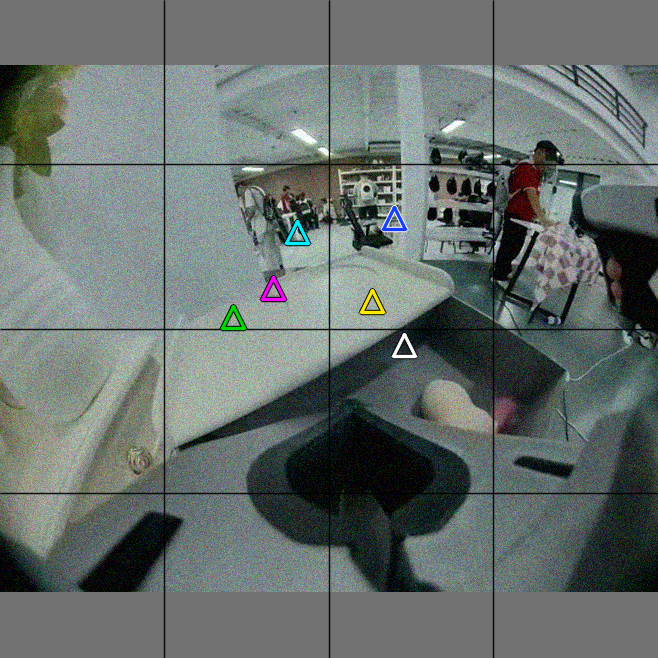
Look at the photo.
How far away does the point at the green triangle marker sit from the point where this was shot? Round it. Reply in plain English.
The point at the green triangle marker has a depth from the camera of 0.16 m.
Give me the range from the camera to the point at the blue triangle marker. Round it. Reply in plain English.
The distance between the lens and the point at the blue triangle marker is 3.05 m.
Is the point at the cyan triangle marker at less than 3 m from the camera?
no
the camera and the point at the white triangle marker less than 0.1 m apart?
no
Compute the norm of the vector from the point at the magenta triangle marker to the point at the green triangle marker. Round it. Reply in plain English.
The estimated distance from the point at the green triangle marker to the point at the magenta triangle marker is 0.05 m.
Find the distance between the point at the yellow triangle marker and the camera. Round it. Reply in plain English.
The distance from the camera to the point at the yellow triangle marker is 0.15 m.
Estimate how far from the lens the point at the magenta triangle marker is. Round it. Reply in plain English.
Looking through the camera, the point at the magenta triangle marker is about 0.19 m away.
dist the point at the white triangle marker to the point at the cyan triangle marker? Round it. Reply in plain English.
A straight line from the point at the white triangle marker to the point at the cyan triangle marker would be 4.76 m long.
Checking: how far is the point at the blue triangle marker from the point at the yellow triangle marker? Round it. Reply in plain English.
The point at the blue triangle marker and the point at the yellow triangle marker sit about 3.79 m from each other.
